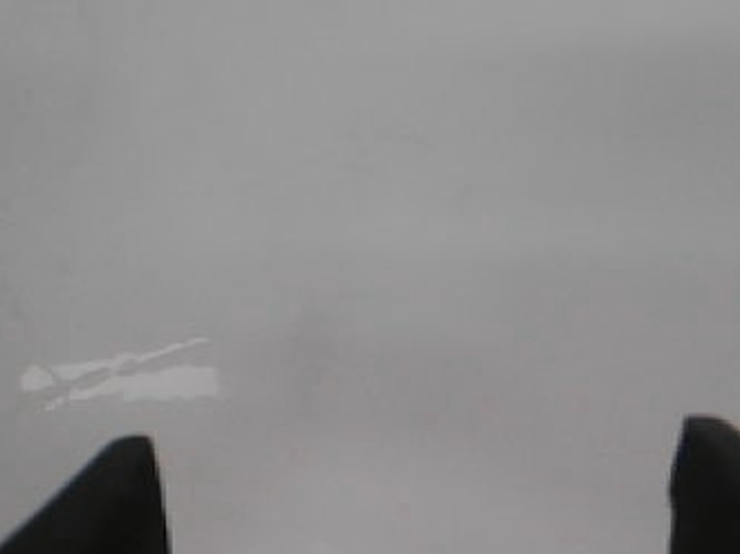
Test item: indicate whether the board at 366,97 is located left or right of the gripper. Left.
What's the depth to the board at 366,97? 29 cm.
